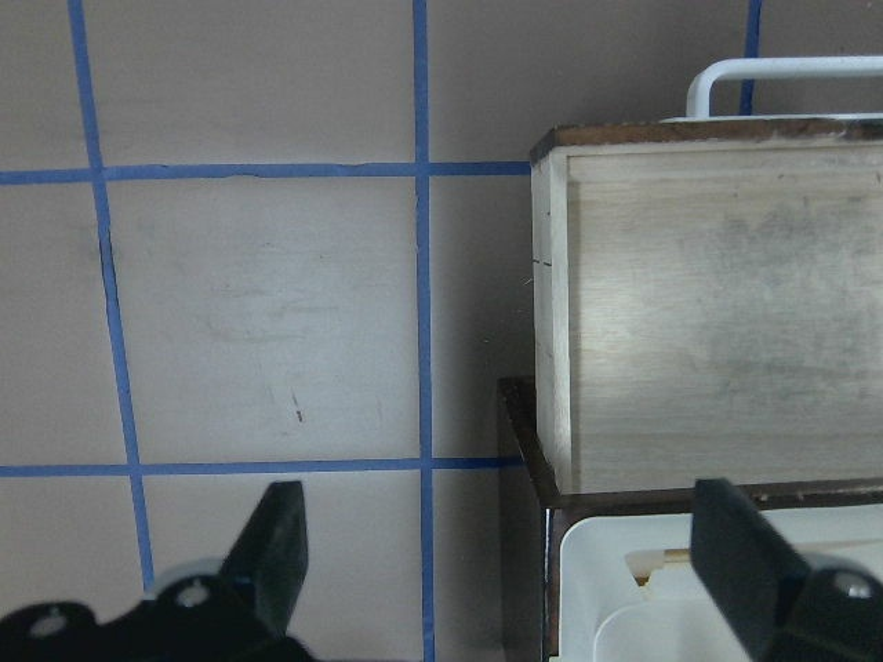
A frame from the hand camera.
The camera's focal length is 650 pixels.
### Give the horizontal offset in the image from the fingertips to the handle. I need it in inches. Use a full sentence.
Laterally, the handle lies away from the gripper tips by 8.7 inches to the right.

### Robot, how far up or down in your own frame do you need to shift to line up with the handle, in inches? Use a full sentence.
Viewed through the wrist-mounted camera, the handle is displaced vertically from the gripper's boresight by 5.7 inches up.

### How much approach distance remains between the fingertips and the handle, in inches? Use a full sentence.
In the gripper's forward direction, the gap from the tips to the handle measures 10.4 inches.

